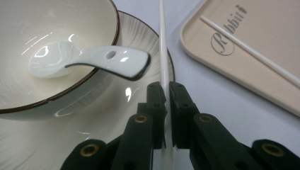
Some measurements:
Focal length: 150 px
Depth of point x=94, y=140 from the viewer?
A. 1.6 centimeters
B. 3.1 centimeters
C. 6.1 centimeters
C. 6.1 centimeters
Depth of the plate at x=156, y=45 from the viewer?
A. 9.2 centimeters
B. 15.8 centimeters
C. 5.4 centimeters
B. 15.8 centimeters
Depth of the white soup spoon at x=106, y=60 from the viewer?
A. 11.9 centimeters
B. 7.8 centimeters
B. 7.8 centimeters
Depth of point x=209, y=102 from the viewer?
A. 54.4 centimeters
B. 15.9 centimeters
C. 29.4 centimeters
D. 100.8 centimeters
B. 15.9 centimeters
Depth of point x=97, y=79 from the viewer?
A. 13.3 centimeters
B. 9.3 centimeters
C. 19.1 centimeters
B. 9.3 centimeters
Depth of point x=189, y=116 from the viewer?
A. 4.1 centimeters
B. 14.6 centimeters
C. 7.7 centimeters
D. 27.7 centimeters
C. 7.7 centimeters
